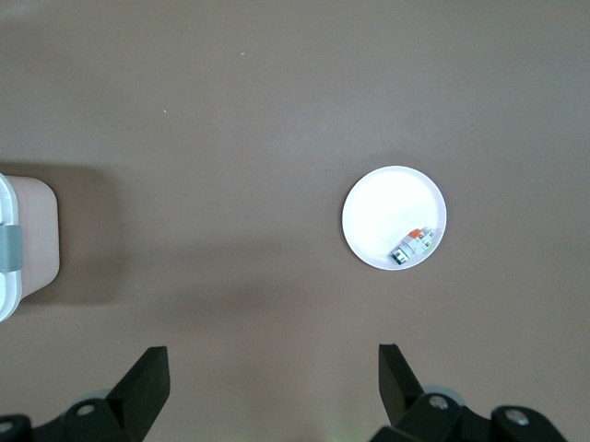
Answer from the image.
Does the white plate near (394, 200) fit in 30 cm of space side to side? yes
